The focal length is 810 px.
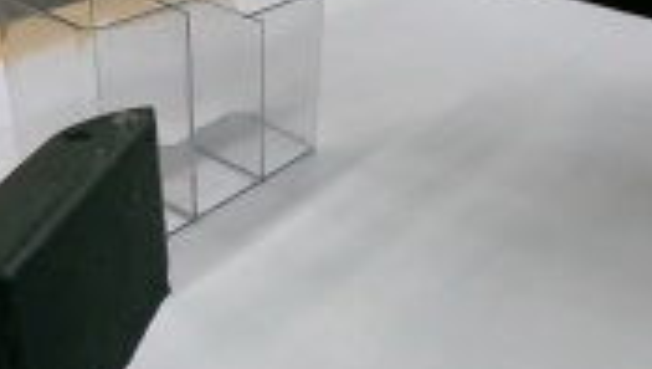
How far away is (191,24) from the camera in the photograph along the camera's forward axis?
0.305m

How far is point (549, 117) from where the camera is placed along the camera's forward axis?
1.470 ft

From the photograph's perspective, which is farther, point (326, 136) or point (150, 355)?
point (326, 136)

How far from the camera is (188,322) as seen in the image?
30.4 cm

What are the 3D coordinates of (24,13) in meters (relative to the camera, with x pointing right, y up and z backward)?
(-0.106, 0.061, -0.290)

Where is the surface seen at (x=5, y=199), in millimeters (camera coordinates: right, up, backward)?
(-30, -1, -79)

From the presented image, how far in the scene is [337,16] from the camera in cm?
56.6

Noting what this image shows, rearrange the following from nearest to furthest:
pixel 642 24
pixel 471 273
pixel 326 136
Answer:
pixel 471 273
pixel 326 136
pixel 642 24

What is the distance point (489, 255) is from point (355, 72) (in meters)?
0.182

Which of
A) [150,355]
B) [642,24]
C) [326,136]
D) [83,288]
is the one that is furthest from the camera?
[642,24]

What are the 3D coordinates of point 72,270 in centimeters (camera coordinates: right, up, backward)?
(-2.3, -0.8, -7.9)

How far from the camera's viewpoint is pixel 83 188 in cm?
8.1

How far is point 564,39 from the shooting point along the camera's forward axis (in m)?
0.550

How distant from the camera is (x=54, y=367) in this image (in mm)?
76

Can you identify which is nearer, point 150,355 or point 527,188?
point 150,355

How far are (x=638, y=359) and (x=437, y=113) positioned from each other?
19.3 centimetres

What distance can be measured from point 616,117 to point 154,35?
0.914 feet

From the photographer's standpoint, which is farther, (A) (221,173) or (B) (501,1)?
(B) (501,1)

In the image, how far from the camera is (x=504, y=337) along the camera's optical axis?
30.2 cm

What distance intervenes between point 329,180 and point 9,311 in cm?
31.8

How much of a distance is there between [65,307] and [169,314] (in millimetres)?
234

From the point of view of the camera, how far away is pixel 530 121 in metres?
0.444

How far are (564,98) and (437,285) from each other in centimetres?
19.7
